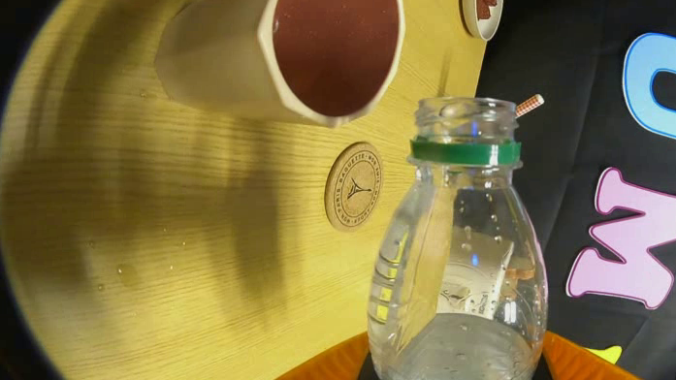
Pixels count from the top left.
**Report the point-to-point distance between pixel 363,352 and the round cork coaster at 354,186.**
approximately 8.0 inches

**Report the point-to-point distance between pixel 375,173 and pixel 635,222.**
approximately 23.4 inches

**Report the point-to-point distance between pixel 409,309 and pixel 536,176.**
approximately 25.0 inches

